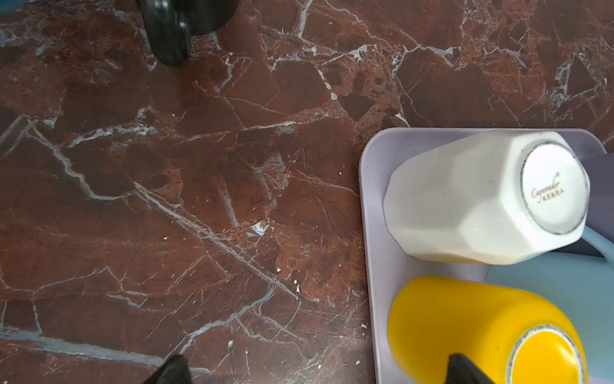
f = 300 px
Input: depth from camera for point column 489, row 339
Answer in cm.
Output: Around 15.3 cm
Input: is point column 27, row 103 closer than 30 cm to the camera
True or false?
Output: True
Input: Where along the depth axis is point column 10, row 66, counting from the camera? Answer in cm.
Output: Around 21.5 cm
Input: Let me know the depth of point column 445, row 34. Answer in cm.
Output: Around 29.3 cm
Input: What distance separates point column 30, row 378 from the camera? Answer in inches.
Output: Around 7.6 in
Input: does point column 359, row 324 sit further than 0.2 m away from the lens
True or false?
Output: True
